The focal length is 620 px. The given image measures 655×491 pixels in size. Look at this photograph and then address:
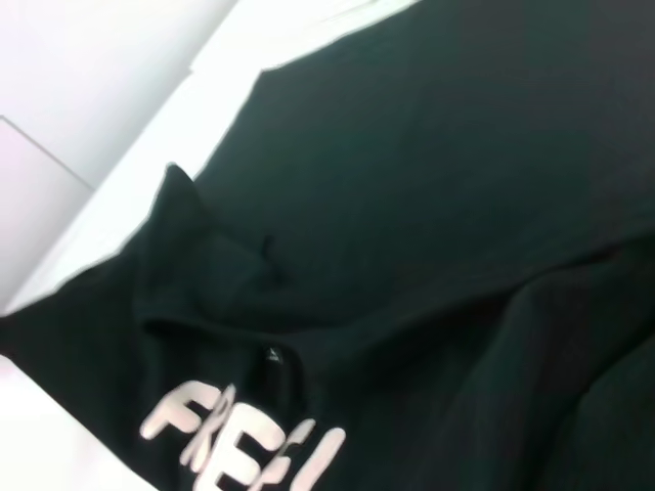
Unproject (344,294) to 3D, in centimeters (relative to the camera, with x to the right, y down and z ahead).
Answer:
(0.6, 2.8, 36.9)

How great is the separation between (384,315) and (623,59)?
0.192 meters

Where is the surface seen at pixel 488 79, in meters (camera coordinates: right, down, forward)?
(0.102, -0.110, 0.410)

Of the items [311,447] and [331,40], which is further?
[331,40]

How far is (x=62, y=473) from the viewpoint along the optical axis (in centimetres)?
43.4

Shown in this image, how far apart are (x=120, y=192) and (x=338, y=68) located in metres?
0.376

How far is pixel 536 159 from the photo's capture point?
33.5 cm

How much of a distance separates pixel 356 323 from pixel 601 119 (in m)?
0.165

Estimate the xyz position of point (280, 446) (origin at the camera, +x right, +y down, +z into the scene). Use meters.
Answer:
(-0.027, 0.101, 0.317)

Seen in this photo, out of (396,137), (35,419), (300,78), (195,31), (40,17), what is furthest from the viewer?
(195,31)

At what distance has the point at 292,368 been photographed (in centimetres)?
33.8

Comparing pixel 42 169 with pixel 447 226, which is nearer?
pixel 447 226

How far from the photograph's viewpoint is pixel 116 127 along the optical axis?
0.948 meters

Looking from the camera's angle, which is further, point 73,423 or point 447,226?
point 73,423

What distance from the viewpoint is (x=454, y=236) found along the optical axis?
338 millimetres

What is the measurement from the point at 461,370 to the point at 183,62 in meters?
0.853

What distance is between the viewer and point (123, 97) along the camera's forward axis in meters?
0.948

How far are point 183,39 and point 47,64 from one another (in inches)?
8.41

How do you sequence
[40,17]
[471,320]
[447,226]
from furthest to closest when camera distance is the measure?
1. [40,17]
2. [447,226]
3. [471,320]

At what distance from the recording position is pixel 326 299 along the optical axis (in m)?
0.375

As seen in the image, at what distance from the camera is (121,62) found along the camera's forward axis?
0.938 m

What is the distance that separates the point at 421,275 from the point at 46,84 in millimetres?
747

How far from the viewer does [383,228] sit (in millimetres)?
383
